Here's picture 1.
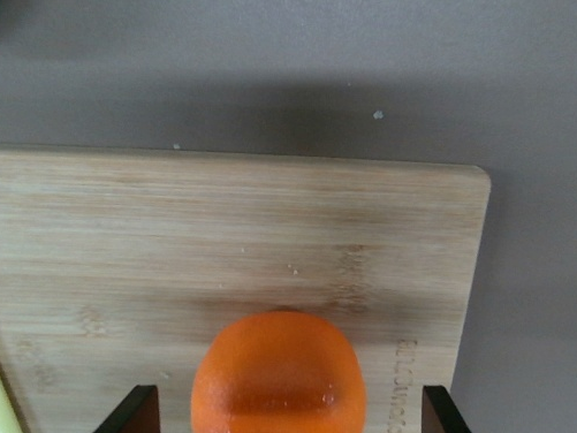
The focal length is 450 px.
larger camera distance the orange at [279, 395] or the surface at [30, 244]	the surface at [30, 244]
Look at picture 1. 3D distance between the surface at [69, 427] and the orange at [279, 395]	15 cm
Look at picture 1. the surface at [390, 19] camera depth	17 cm
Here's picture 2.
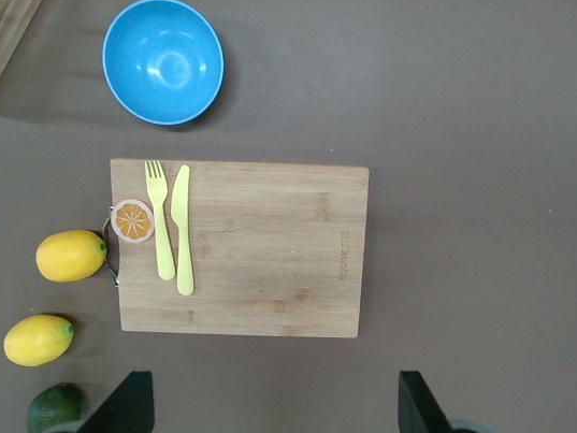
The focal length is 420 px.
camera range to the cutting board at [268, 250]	55 cm
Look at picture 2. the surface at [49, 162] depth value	55 cm
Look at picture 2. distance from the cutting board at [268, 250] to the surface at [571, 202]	41 cm
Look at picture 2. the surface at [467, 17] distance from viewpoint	50 cm
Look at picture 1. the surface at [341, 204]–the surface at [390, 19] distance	8 cm
